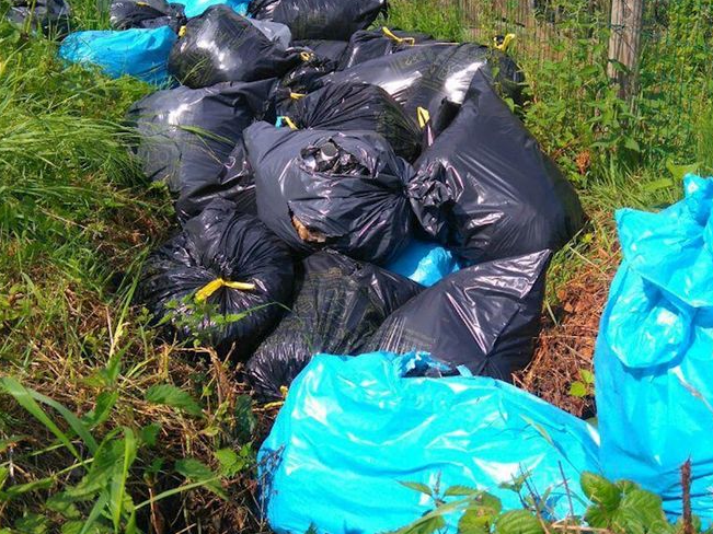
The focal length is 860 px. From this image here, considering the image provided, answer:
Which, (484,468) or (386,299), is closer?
(484,468)

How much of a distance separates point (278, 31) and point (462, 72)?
116 cm

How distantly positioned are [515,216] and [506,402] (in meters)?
0.89

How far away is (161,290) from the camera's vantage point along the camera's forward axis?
2535 mm

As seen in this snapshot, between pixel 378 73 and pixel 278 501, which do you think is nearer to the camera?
pixel 278 501

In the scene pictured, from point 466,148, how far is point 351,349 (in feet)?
2.59

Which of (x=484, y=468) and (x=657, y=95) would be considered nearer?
(x=484, y=468)

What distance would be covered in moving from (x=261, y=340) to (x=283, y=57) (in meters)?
1.69

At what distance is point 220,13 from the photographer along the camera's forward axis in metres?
3.93

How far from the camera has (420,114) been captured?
10.6ft

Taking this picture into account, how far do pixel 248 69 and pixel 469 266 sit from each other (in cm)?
156

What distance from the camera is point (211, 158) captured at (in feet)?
10.3

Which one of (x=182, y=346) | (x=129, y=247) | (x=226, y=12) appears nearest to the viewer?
(x=182, y=346)

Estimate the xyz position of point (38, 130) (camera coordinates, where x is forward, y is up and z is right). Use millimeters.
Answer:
(2837, 440, -1020)

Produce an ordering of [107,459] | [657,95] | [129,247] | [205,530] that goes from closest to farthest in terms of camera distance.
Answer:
[107,459]
[205,530]
[129,247]
[657,95]

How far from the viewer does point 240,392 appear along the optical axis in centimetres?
242

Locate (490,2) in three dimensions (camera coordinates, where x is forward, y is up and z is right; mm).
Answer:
(4773, 1481, 748)

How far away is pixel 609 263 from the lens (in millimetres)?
2628

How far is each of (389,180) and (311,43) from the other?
186 cm

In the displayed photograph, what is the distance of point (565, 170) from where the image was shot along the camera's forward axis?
10.9ft

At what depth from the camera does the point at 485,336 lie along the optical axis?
2331 millimetres

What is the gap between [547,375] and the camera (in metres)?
2.39

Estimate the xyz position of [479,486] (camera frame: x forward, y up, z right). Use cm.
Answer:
(174, -44, 25)
